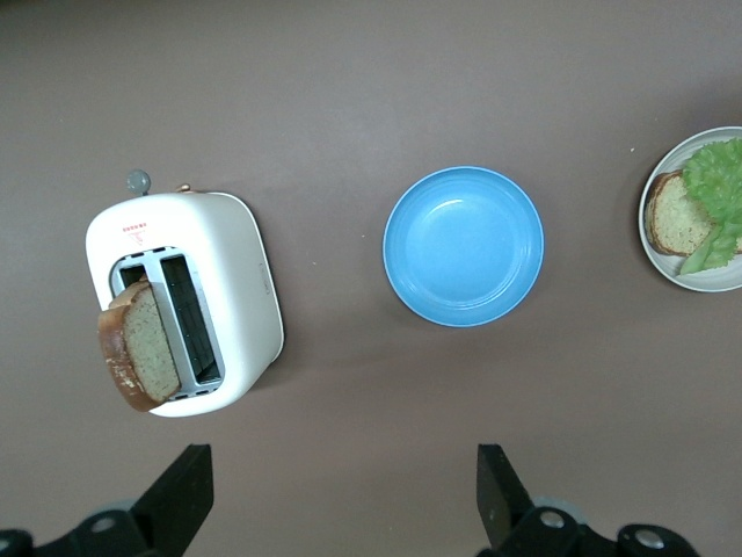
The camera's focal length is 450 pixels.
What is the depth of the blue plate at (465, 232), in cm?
56.3
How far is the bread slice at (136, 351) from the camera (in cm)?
40.0
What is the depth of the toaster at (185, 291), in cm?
43.8
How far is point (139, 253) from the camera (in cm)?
42.9
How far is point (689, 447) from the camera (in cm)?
61.8
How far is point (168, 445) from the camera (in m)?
0.635
